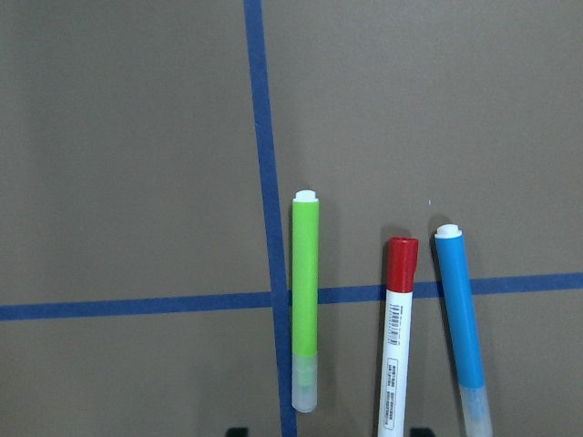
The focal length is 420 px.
lens-to-spot at pixel (482, 303) distance (m): 0.257
measured distance the spot at pixel (62, 216) to the spot at pixel (482, 303) (m): 0.264
distance between the spot at pixel (411, 93) and the spot at pixel (458, 242) (m): 0.091
measured distance the spot at pixel (394, 110) to the spot at pixel (48, 208) (m): 0.219
depth to the spot at pixel (458, 242) (m): 0.241
the spot at pixel (48, 208) depth value (m): 0.260
distance camera to the spot at pixel (411, 93) (m): 0.245
